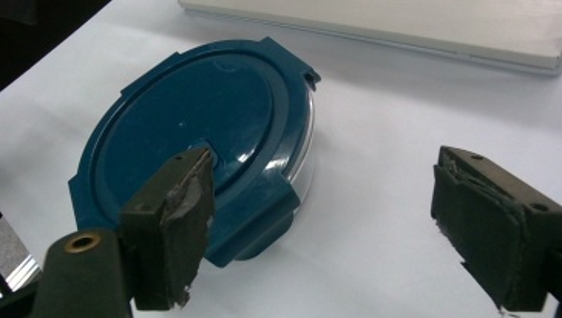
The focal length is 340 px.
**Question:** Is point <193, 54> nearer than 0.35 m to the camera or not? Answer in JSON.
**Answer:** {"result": true}

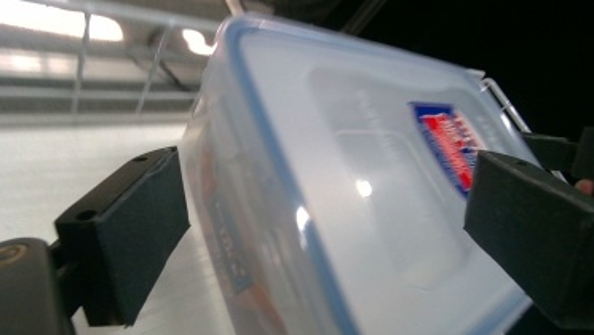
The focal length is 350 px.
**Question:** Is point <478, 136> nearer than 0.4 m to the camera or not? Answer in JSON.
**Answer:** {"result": true}

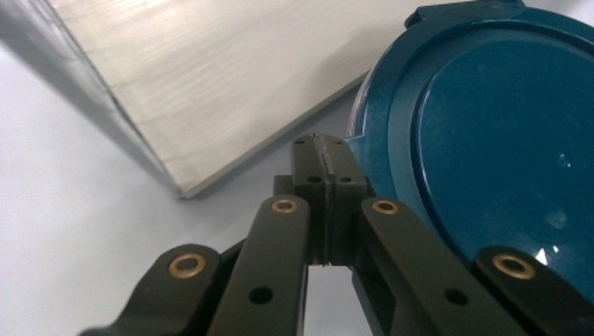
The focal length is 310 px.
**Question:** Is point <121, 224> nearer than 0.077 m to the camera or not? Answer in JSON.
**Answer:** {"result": false}

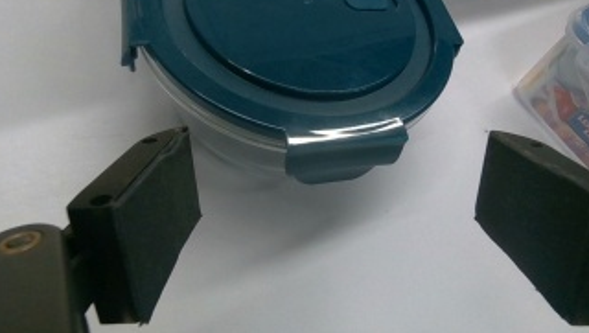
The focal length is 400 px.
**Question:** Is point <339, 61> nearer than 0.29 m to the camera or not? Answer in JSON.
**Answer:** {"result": true}

